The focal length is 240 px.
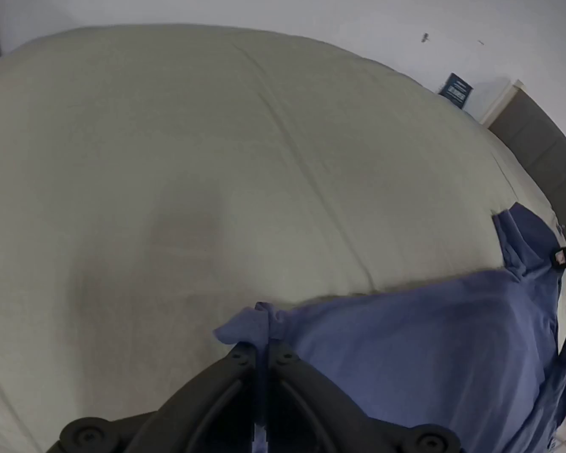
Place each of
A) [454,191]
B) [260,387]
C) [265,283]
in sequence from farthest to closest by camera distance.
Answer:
[454,191], [265,283], [260,387]

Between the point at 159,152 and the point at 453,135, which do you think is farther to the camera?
the point at 453,135

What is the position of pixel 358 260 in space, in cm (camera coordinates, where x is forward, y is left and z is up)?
(18.3, -5.9, -2.6)

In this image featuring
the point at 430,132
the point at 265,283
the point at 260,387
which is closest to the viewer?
the point at 260,387

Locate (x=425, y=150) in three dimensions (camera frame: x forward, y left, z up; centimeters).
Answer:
(34.1, -23.2, 12.6)

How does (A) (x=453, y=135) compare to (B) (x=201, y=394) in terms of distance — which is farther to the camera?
(A) (x=453, y=135)

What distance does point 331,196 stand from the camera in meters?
0.211

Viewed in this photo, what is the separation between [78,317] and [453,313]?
287 millimetres

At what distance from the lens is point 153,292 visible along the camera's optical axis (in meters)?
0.128

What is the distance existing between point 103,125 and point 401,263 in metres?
0.315

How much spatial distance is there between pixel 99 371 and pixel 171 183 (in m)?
0.141

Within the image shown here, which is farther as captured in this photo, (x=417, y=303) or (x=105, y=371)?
(x=417, y=303)

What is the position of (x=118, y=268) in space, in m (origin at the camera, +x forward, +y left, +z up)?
(0.127, 0.104, -0.025)

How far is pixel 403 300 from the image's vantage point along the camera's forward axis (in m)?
0.164

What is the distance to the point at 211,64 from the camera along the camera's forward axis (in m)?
0.307

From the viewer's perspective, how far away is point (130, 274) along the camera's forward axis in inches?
5.04

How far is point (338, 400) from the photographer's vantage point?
60mm

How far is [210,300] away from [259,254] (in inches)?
1.80

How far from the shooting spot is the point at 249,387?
2.99 inches

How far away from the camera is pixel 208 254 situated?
0.496 feet

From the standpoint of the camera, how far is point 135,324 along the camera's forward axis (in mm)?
114

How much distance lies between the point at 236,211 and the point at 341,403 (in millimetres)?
143

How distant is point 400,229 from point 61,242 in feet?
0.937
